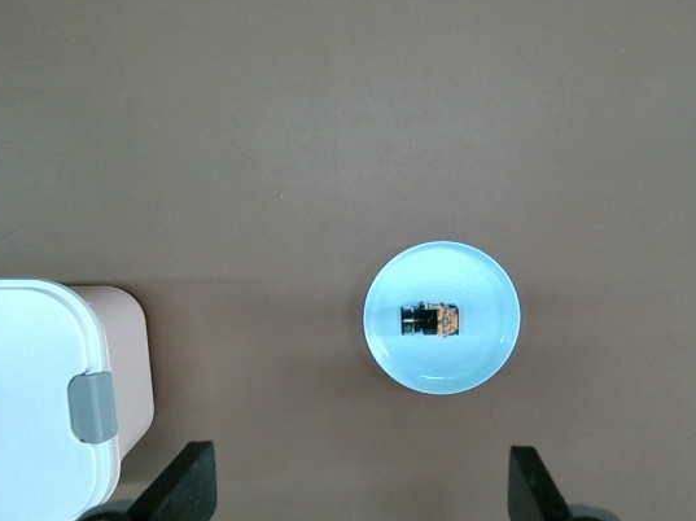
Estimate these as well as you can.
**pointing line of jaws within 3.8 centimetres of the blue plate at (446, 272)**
no

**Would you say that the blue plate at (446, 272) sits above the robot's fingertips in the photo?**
Yes.

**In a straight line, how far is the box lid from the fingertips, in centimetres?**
The gap is 44.5 centimetres.

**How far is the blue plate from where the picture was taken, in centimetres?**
Roughly 59.9 centimetres.

